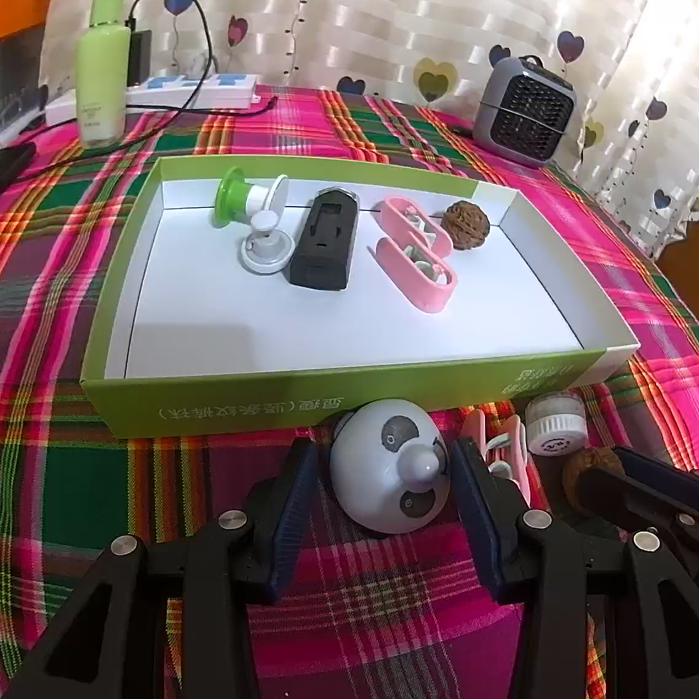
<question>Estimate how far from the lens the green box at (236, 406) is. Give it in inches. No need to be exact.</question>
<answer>roughly 4 inches</answer>
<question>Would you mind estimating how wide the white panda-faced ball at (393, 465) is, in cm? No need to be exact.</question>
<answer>roughly 4 centimeters</answer>
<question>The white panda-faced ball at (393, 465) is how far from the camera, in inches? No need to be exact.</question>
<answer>roughly 4 inches</answer>
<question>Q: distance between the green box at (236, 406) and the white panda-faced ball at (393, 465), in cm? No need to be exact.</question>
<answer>roughly 5 centimeters</answer>
